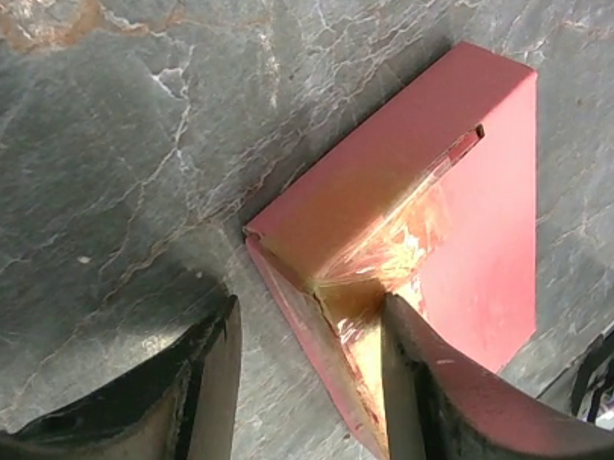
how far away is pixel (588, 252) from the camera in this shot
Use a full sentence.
In this image, the depth of pixel (588, 252) is roughly 0.317 m.
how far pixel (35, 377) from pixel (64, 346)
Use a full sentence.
The actual distance between pixel (35, 377) and pixel (64, 346) is close to 0.008 m.
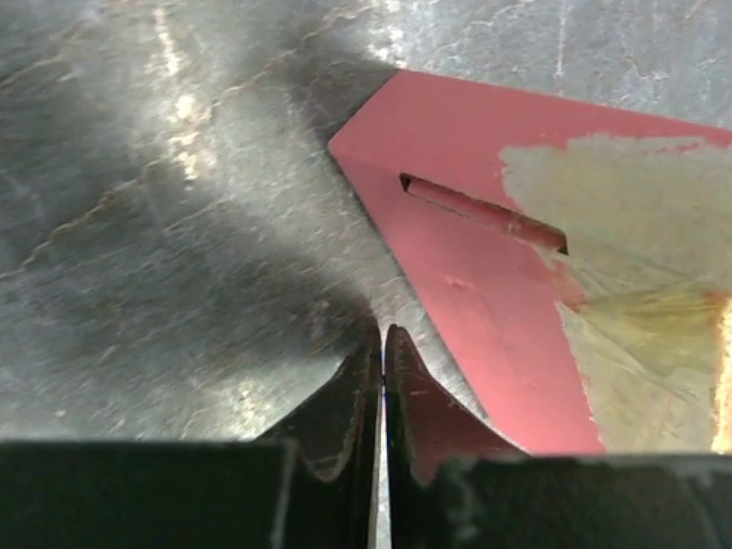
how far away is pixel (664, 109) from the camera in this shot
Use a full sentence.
In this image, the depth of pixel (664, 109) is roughly 0.185 m.
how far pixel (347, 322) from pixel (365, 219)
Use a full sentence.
The actual distance between pixel (347, 322) and pixel (365, 219) is close to 0.027 m.
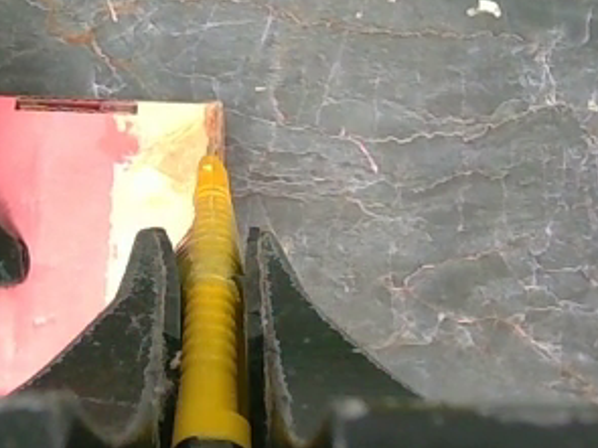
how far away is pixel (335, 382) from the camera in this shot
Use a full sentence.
In this image, the depth of pixel (335, 382) is roughly 0.084 m.
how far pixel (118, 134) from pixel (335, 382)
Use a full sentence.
The actual distance between pixel (118, 134) and pixel (335, 382) is close to 0.151 m.
